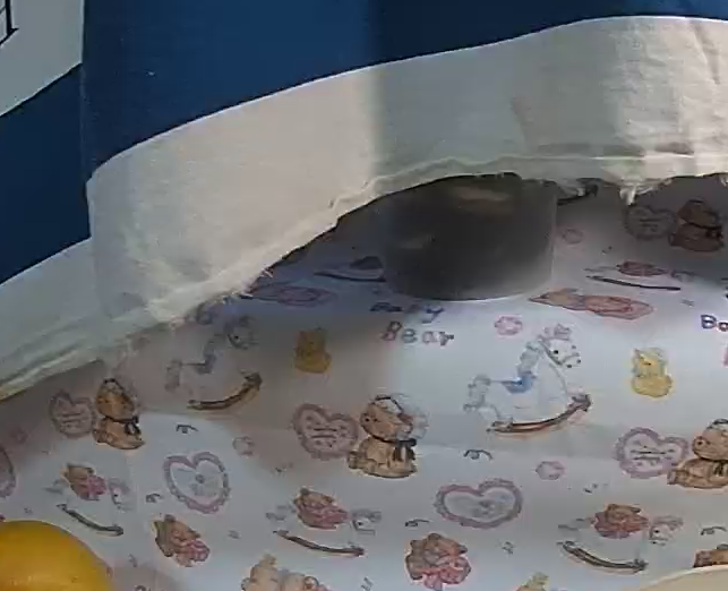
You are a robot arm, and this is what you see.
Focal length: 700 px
[INFO] the surface at (33, 481) depth beyond the surface at (417, 116): 0.116 m
[INFO] depth order the surface at (22, 193) vs the surface at (180, 442) - farther: the surface at (180, 442)
[INFO] range to the surface at (427, 213): 0.283 m
[INFO] the surface at (427, 213) distance from the surface at (417, 116): 0.068 m
[INFO] straight-line distance the surface at (33, 481) to the surface at (678, 384): 0.319 m
[INFO] the surface at (678, 384) distance from viewpoint: 0.239 m
[INFO] camera depth of the surface at (95, 237): 0.188 m
